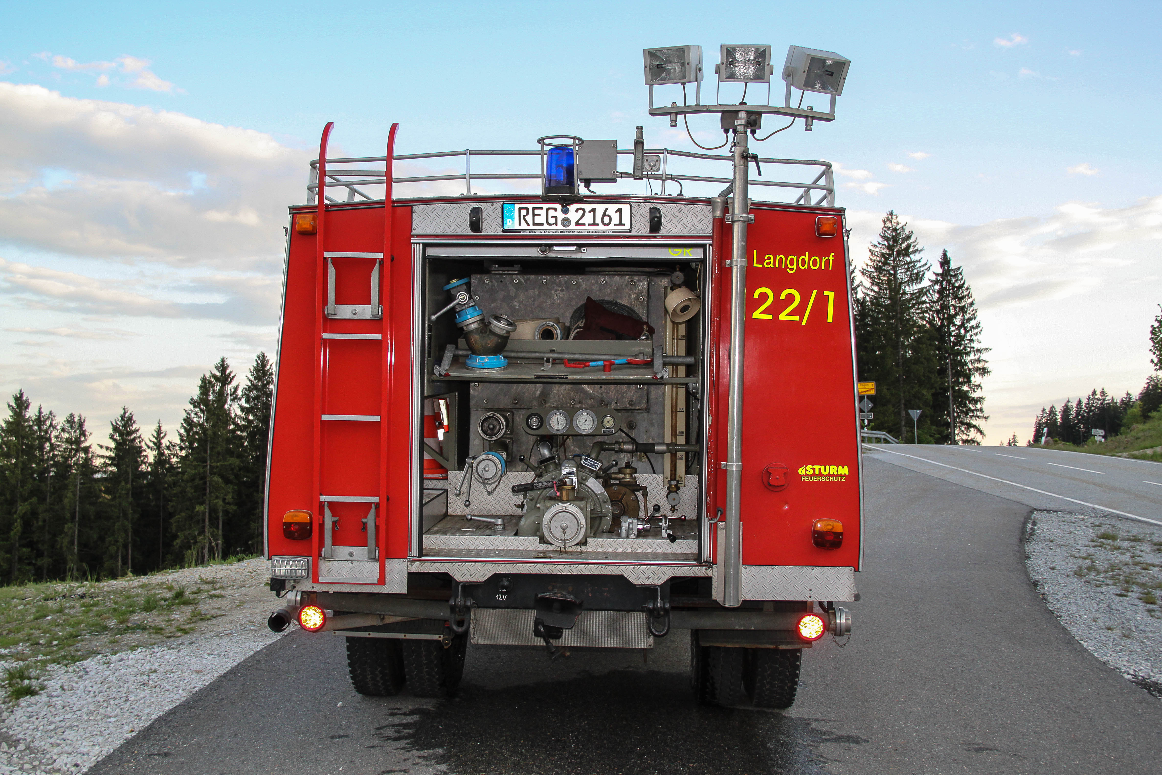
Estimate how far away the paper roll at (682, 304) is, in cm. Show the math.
Edge pixels: (667, 312), (698, 296)
Real size ≈ 24.1 cm
Size in the image = √((698 − 667)² + (312 − 296)²) = 35 px
Focal length ≈ 770 px
Depth = focal length × real size / size in the image = 770 × 24.1 / 35 = 530.2 cm
